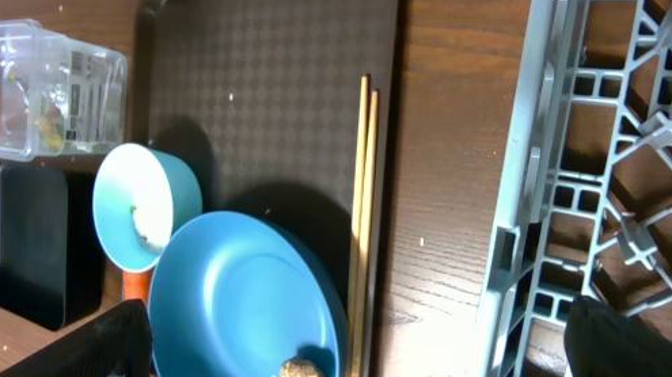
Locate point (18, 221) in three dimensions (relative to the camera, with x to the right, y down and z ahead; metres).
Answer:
(-0.434, 0.045, 0.628)

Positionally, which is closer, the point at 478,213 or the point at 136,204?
the point at 478,213

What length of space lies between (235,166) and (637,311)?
0.326m

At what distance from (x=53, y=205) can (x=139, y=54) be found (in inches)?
9.66

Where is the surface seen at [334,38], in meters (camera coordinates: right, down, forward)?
(-0.001, -0.120, 0.349)

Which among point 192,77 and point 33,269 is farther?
point 33,269

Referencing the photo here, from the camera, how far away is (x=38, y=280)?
603mm

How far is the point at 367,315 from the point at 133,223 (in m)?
0.273

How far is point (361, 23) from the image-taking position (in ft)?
1.102

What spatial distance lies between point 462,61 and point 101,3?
17.33 inches

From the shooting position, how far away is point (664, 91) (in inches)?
8.97

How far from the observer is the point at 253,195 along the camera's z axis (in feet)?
1.316

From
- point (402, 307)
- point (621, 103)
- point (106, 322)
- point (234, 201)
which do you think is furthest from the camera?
point (234, 201)

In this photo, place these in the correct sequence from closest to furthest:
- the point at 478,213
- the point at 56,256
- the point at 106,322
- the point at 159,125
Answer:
the point at 106,322
the point at 478,213
the point at 159,125
the point at 56,256

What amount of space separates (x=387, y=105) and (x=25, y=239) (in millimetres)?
562

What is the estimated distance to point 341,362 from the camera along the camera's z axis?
327mm

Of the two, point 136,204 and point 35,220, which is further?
point 35,220

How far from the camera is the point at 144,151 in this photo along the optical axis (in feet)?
1.421

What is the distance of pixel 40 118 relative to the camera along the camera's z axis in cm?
41.9

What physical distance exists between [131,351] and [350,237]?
265mm

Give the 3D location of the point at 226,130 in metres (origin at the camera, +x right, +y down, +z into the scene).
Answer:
(-0.102, -0.054, 0.416)

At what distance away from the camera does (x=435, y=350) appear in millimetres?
318

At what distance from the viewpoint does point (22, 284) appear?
2.049 feet
